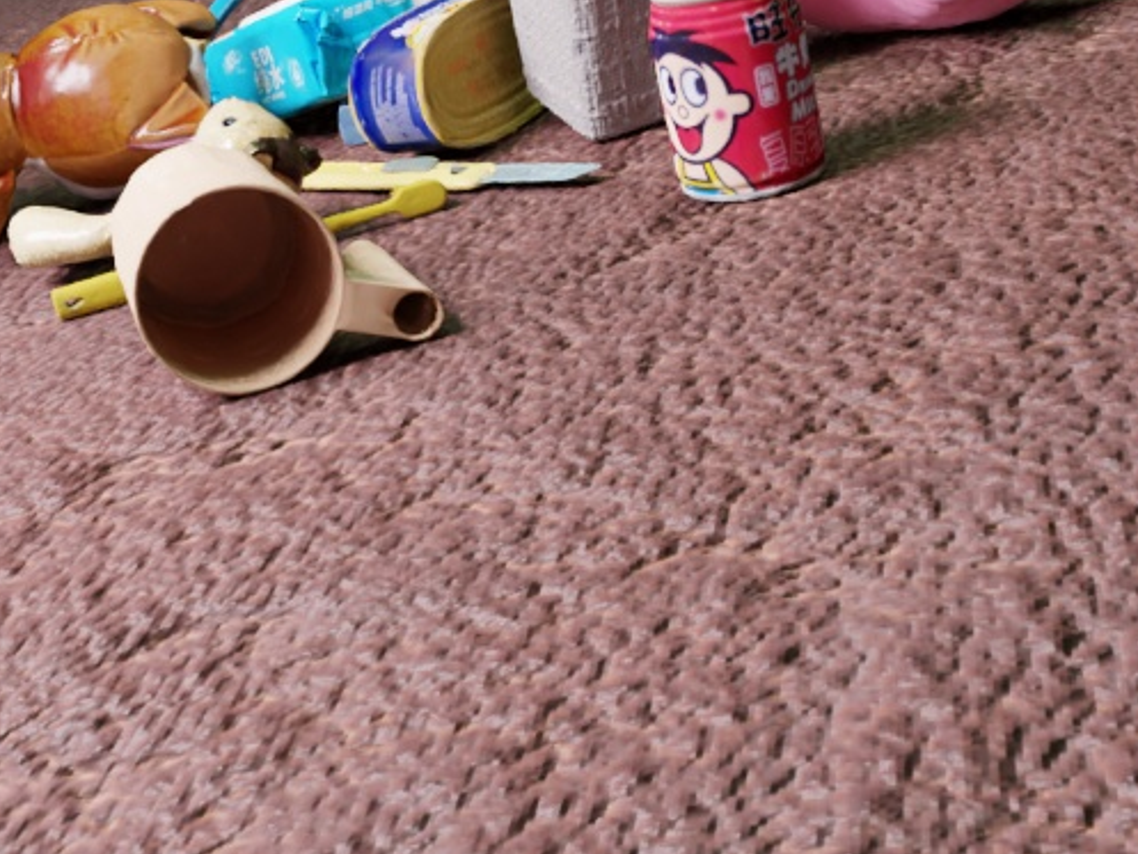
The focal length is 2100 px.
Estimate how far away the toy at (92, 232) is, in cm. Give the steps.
Edges: (6, 236), (292, 133)
Real size ≈ 14.5 cm
Size in pixels = √((292 - 6)² + (236 - 133)²) = 304 px
Depth = focal length · real size / size in pixels = 2100 · 14.5 / 304 = 100.2 cm
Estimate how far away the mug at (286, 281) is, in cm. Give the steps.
Edges: (165, 152), (422, 342)
Real size ≈ 13.1 cm
Size in pixels = √((422 - 165)² + (342 - 152)²) = 320 px
Depth = focal length · real size / size in pixels = 2100 · 13.1 / 320 = 86.0 cm
